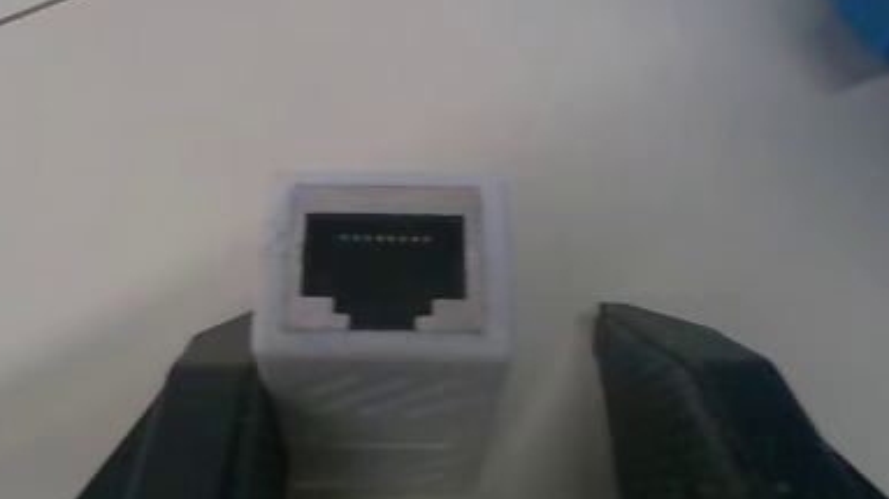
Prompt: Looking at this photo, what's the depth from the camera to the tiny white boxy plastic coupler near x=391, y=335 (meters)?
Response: 0.075 m from the camera.

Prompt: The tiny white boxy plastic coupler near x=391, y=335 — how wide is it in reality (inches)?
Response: About 0.8 in, judging by the image.

